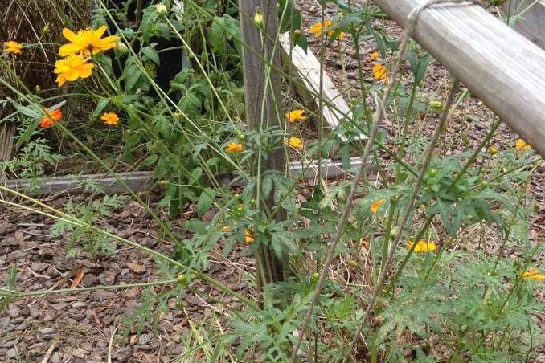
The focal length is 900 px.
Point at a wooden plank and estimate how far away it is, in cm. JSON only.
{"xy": [314, 83], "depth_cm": 293.7}
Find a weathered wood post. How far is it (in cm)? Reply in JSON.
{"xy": [260, 30], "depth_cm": 170.0}
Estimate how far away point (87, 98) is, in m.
2.847
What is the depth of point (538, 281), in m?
1.827
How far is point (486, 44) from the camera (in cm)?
104.6
